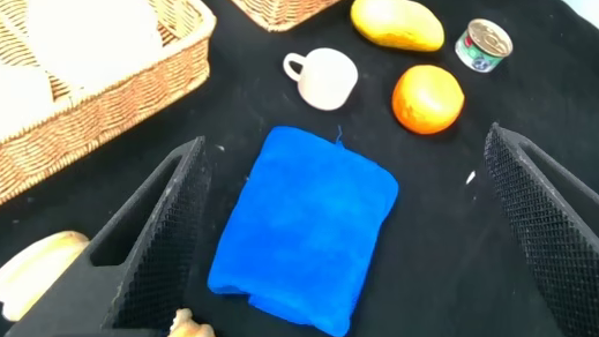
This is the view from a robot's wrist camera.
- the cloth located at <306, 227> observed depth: 29 cm.
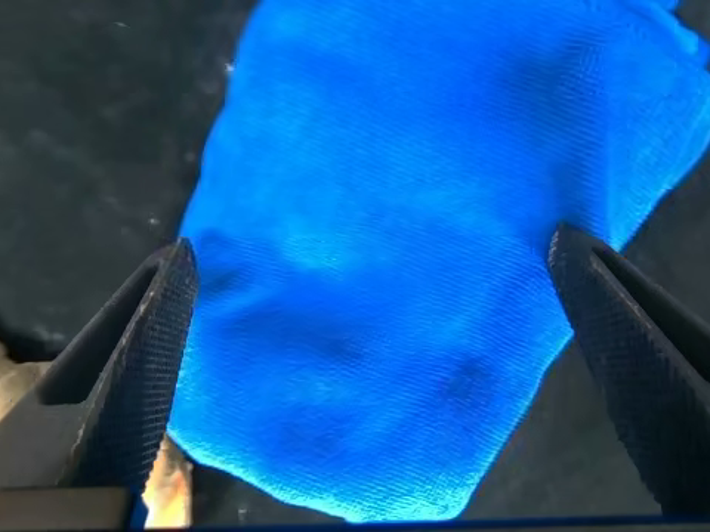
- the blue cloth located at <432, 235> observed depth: 12 cm.
